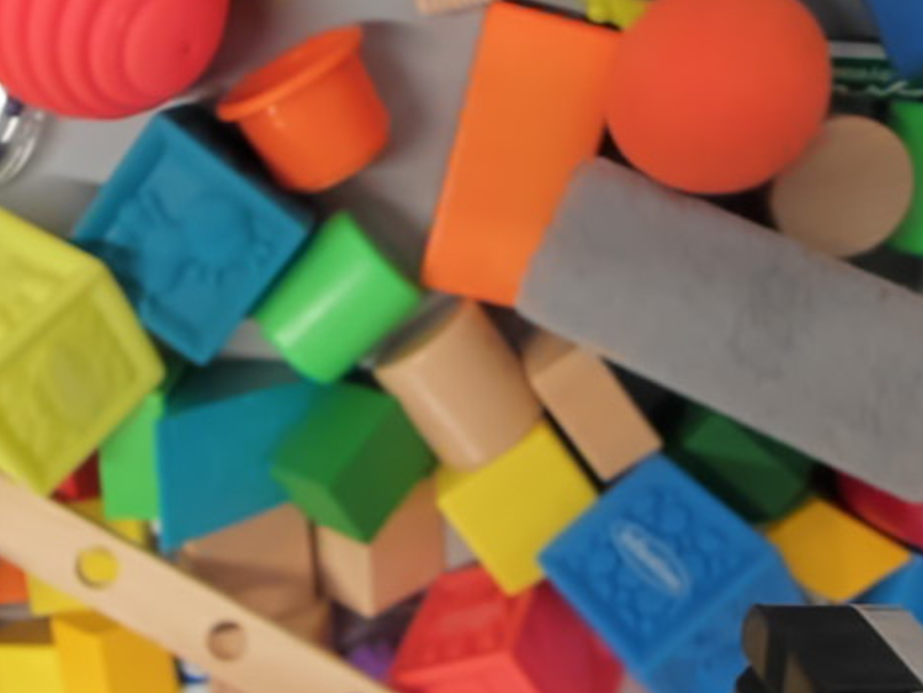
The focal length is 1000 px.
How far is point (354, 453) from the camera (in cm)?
32.2
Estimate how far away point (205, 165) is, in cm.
29.2
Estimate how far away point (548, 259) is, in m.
0.299
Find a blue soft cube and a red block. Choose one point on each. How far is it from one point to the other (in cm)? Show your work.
Blue soft cube: at (659, 564), depth ≈ 30.2 cm
Red block: at (515, 670), depth ≈ 32.0 cm
Gap across the image ≈ 5.5 cm
Depth gap = 32.0 − 30.2 = 1.8 cm
Distance = √(gap across the image² + depth gap²) = √(5.5² + 1.8²) = 5.8 cm
